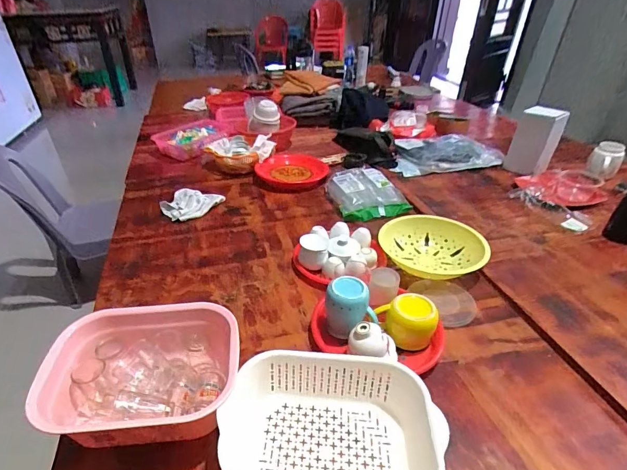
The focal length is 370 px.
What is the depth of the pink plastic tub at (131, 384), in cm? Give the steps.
Opposite edges: (31, 383), (237, 368)
Real span: about 34.6 cm
Span in the image = sqrt((237 - 31)^2 + (383 - 368)^2) = 207 px
Depth = focal length * real span / span in the image = 370 * 34.6 / 207 = 61.8 cm
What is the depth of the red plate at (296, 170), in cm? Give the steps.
Opposite edges: (254, 169), (329, 171)
Real span: about 28.0 cm
Span in the image = sqrt((329 - 254)^2 + (171 - 169)^2) = 75 px
Depth = focal length * real span / span in the image = 370 * 28.0 / 75 = 138.1 cm
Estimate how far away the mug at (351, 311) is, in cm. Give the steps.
Opposite edges: (345, 275), (345, 340)
Real span: about 12.6 cm
Span in the image = 340 - 275 = 65 px
Depth = focal length * real span / span in the image = 370 * 12.6 / 65 = 71.7 cm
